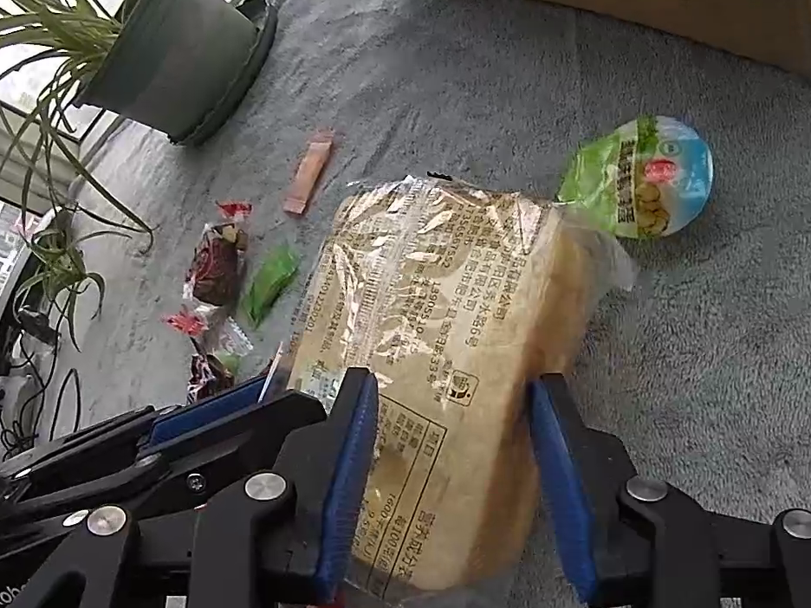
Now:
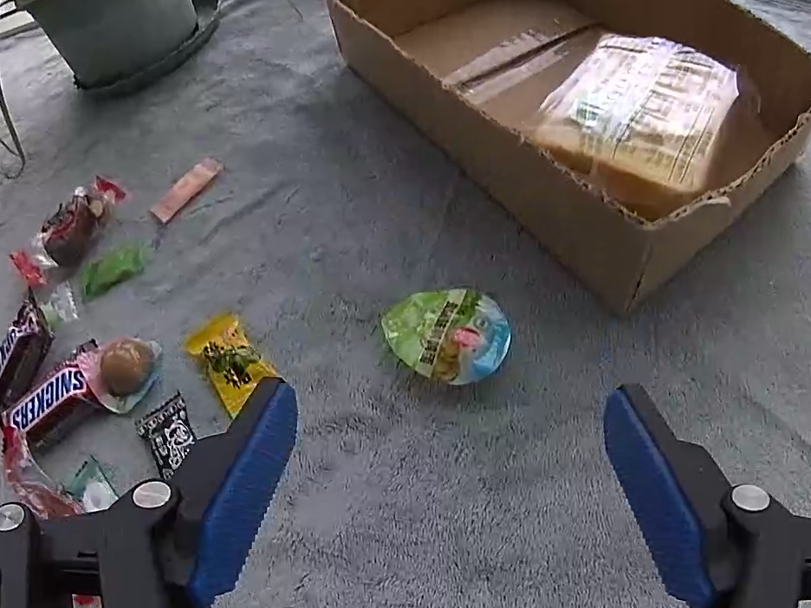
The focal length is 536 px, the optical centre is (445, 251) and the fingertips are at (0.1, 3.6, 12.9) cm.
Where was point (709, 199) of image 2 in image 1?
out of view
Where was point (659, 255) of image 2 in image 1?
out of view
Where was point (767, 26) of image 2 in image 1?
out of view
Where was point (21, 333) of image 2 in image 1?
[199, 387]
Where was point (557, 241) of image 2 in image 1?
[709, 27]
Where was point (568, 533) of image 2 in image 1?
out of view
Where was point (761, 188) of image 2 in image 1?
out of view
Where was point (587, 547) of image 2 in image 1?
out of view
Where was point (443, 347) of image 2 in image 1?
[639, 194]
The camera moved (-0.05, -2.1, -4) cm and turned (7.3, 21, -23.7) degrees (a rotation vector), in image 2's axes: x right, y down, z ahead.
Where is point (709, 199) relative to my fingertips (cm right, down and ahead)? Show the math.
Same point in image 1: out of view, so can't triangulate
Depth by eye ≈ 16.8 cm
Right of the camera ≈ 9.1 cm
Down from the camera ≈ -1.8 cm
Offset = (right, down, depth) - fingertips = (9.1, -1.8, 16.8) - (0.1, 3.6, 12.9) = (9.0, -5.4, 3.9) cm
Between the fingers? no
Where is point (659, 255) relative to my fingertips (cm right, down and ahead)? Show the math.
Same point in image 1: out of view, so can't triangulate
Depth by eye ≈ 18.3 cm
Right of the camera ≈ 7.8 cm
Down from the camera ≈ 0.1 cm
Offset = (right, down, depth) - fingertips = (7.8, 0.1, 18.3) - (0.1, 3.6, 12.9) = (7.7, -3.5, 5.4) cm
Between the fingers? no
